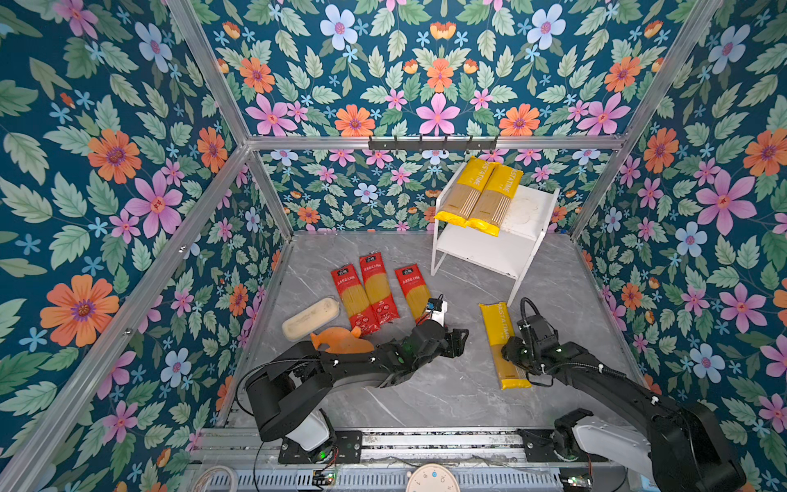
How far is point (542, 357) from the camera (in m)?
0.661
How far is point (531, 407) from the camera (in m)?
0.822
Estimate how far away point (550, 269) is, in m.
1.117
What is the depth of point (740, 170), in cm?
63.1
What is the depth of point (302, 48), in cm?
75.9
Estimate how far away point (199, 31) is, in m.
0.729
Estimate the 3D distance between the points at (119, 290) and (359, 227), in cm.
77.7
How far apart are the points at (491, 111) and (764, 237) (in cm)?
67.8
